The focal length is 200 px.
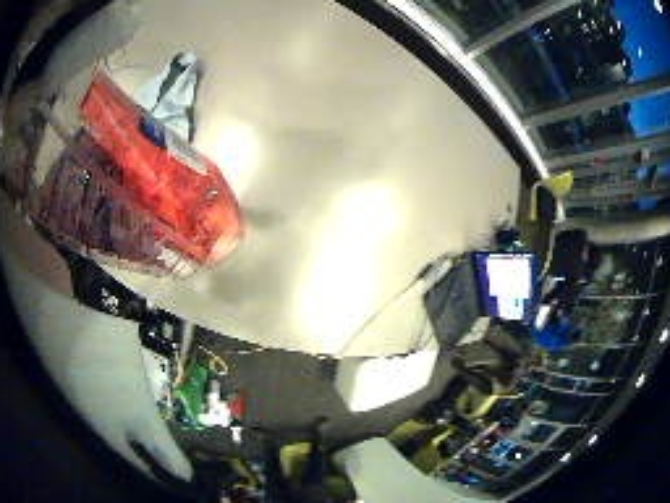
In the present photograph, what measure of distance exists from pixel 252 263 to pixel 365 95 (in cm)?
48.9

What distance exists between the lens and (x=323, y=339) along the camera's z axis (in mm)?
498

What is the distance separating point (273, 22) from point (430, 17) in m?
1.636

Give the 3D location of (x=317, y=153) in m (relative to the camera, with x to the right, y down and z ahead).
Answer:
(-0.040, -0.211, 0.395)

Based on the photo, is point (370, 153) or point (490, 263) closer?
point (370, 153)

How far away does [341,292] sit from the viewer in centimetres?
48.8

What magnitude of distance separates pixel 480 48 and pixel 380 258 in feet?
6.493

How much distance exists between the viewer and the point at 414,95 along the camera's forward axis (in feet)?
1.474

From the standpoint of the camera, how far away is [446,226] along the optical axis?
584mm

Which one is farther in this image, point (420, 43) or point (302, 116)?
point (420, 43)

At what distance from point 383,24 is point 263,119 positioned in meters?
1.874

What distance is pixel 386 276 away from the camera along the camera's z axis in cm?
52.6

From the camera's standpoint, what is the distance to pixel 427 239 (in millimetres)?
561

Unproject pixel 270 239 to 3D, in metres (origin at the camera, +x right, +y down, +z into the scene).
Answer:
(-0.131, -0.019, 0.404)

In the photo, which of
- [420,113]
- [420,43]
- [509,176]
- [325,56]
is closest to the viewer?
[325,56]

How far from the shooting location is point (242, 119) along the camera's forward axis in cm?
32.2

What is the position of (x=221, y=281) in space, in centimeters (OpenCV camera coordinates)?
(-22.9, 7.4, 38.7)

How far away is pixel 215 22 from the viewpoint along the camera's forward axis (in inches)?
8.31

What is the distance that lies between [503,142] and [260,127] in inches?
123.36

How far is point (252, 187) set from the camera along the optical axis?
0.367m

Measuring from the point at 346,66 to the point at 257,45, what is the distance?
9.50 inches

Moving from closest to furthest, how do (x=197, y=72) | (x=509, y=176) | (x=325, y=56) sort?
(x=197, y=72) < (x=325, y=56) < (x=509, y=176)

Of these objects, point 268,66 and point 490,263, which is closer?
point 268,66
